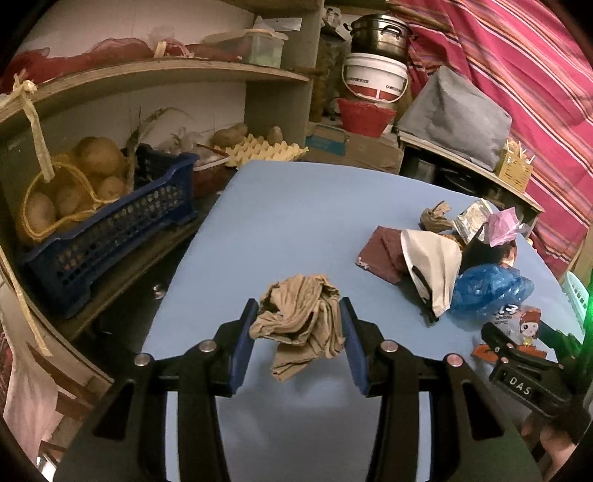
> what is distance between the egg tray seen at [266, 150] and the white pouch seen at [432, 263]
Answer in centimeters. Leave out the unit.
66.4
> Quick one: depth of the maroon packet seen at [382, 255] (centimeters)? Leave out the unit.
25.6
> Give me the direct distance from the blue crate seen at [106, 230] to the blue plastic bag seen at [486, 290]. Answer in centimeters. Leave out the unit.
46.5
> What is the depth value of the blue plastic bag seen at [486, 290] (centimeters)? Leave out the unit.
15.5
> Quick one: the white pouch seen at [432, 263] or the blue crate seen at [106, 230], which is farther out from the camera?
blue crate
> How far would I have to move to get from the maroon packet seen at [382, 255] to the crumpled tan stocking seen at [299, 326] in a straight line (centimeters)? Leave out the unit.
18.8
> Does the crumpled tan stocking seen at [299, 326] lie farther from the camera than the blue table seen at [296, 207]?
nope
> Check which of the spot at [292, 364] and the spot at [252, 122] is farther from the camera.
spot at [252, 122]
